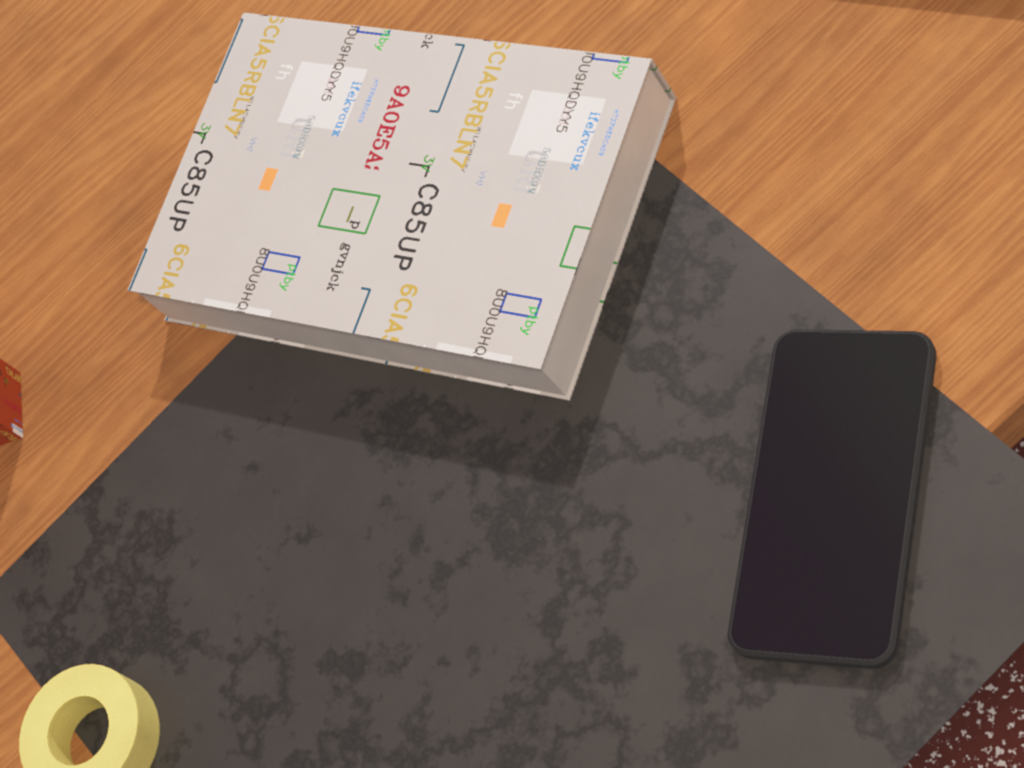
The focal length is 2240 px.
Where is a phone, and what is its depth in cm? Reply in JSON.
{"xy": [834, 498], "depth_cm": 91.6}
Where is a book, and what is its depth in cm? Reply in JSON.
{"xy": [409, 198], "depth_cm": 102.5}
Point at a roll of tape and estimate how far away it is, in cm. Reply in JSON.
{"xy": [74, 704], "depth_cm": 101.3}
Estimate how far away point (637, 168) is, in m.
1.016
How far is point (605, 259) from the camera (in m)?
1.003
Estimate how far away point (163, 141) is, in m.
1.146
